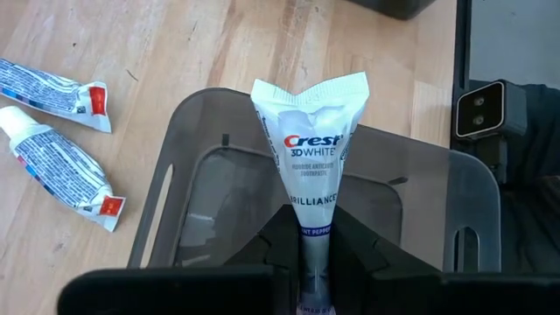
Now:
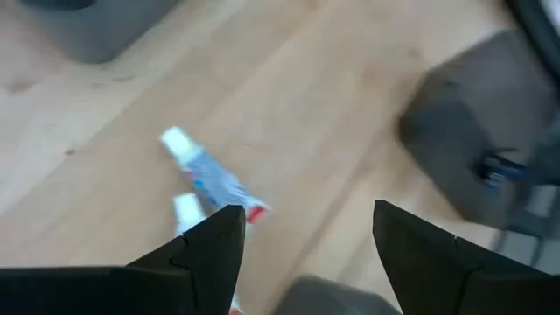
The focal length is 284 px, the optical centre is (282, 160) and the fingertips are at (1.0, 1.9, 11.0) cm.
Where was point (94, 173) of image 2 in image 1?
out of view
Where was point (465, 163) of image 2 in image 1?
out of view
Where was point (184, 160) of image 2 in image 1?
out of view
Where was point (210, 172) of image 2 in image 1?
[15, 76]
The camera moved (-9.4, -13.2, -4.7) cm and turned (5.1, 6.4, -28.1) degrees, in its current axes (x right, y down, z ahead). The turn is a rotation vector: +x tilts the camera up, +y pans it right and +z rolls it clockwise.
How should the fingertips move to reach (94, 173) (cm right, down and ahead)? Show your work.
Match in image 1: out of view, so can't triangulate
Depth ≈ 20.9 cm
Right of the camera ≈ -14.0 cm
Down from the camera ≈ 1.0 cm
Offset = (right, down, depth) − fingertips = (-14.0, 1.0, 20.9) − (1.0, 1.9, 11.0) = (-15.0, -0.9, 9.9) cm
Between the fingers? no
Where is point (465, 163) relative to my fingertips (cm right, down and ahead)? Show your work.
Match in image 1: out of view, so can't triangulate
Depth ≈ 27.3 cm
Right of the camera = (x − centre x) × depth ÷ focal length = (465 − 282) × 27.3 ÷ 284 = 17.6 cm
Down from the camera = (y − centre y) × depth ÷ focal length = (163 − 160) × 27.3 ÷ 284 = 0.3 cm
Offset = (right, down, depth) − fingertips = (17.6, 0.3, 27.3) − (1.0, 1.9, 11.0) = (16.6, -1.6, 16.3) cm
Between the fingers? no
